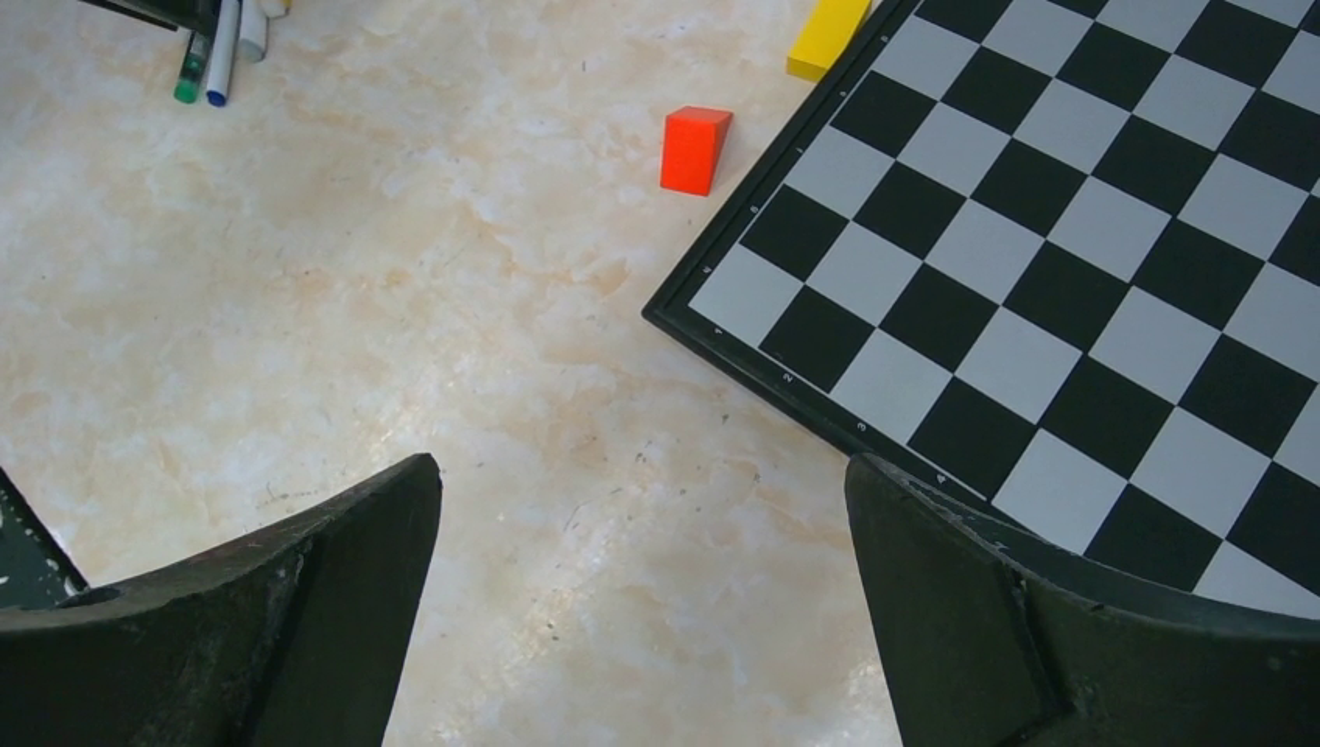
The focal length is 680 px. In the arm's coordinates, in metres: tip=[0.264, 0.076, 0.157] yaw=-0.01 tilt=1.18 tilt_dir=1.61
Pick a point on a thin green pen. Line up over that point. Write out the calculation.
Thin green pen: at (200, 45)
Going straight down, the gripper lands at: (693, 530)
Gap right in the image ~ -0.286 m
Gap up in the image ~ 0.280 m
Image right, in the arm's axes = (cos(yaw), sin(yaw)) = (cos(-0.01), sin(-0.01)) = (1.000, -0.010)
Image up, in the arm's axes = (-sin(yaw), cos(yaw)) = (0.010, 1.000)
Move = gap right * image right + gap up * image up = -0.286 * (1.000, -0.010) + 0.280 * (0.010, 1.000) = (-0.283, 0.283) m
Goal = tip + move = (0.264, 0.076) + (-0.283, 0.283) = (-0.019, 0.359) m
Distance to move = sqrt((-0.283)**2 + 0.283**2) = 0.400 m
Lined up before the move (within 0.02 m)? 0.400 >= 0.02, so no
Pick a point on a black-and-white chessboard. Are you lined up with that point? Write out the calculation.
Black-and-white chessboard: at (997, 273)
Going straight down, the gripper lands at: (693, 530)
Gap right in the image ~ 0.130 m
Gap up in the image ~ 0.100 m
Image right, in the arm's axes = (cos(yaw), sin(yaw)) = (cos(-0.01), sin(-0.01)) = (1.000, -0.010)
Image up, in the arm's axes = (-sin(yaw), cos(yaw)) = (0.010, 1.000)
Move = gap right * image right + gap up * image up = 0.130 * (1.000, -0.010) + 0.100 * (0.010, 1.000) = (0.131, 0.099) m
Goal = tip + move = (0.264, 0.076) + (0.131, 0.099) = (0.395, 0.175) m
Distance to move = sqrt(0.131**2 + 0.099**2) = 0.164 m
Lined up (within 0.02 m)? 0.164 >= 0.02, so no
